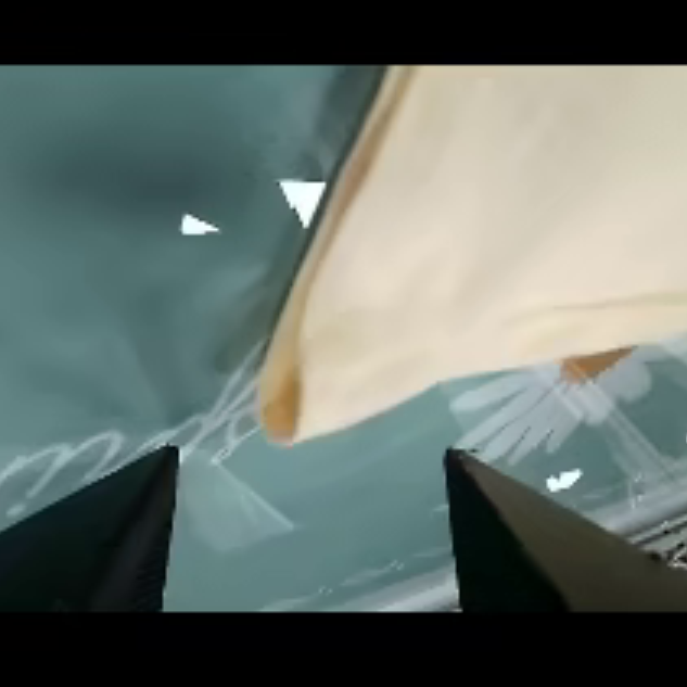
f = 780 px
[request] Find the distance between pixel <245, 587> and the camera.
[reply] 25.6cm
[request] Estimate the distance between the camera and pixel <564, 356>.
[reply] 22.7cm
[request] What is the distance between the camera and pixel <366, 180>?
[reply] 14.6cm
[request] Depth of pixel <343, 291> minus depth of pixel <327, 118>?
[reply] 3.3cm
[request] How far off is pixel <118, 431> from whoever took this picture?
[reply] 16.7cm
[request] So how far away from us is pixel <148, 320> in this picture?
[reply] 14.8cm
[request] In three-dimensional space, how far apart are pixel <118, 431> and pixel <245, 587>?
[reply] 11.0cm
[request] From pixel <366, 180>, how far is pixel <148, 320>?
[reply] 4.9cm
